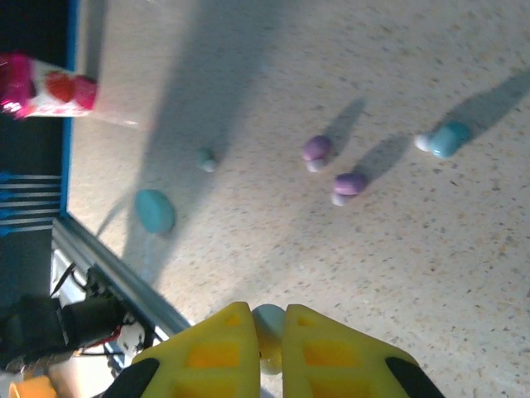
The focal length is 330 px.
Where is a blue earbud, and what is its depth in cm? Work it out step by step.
Location: (447, 138)
Edge pixels: (438, 127), (450, 155)
Apparent span = sqrt((450 - 438)^2 + (155 - 127)^2) = 30 px
True span: about 1.7 cm
Distance from the camera = focal length * true span / apparent span = 330 * 1.7 / 30 = 18.7 cm
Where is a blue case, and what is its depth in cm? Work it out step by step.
Location: (156, 209)
Edge pixels: (156, 189), (156, 233)
Apparent span = 233 - 189 = 44 px
True span: about 5.3 cm
Distance from the camera = focal length * true span / apparent span = 330 * 5.3 / 44 = 39.8 cm
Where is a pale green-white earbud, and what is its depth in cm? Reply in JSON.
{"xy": [268, 333], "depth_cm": 8.4}
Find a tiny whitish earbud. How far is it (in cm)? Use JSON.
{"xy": [206, 157], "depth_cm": 32.8}
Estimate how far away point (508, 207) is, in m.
0.17
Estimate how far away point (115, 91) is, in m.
0.47
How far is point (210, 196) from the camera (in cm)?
33.9
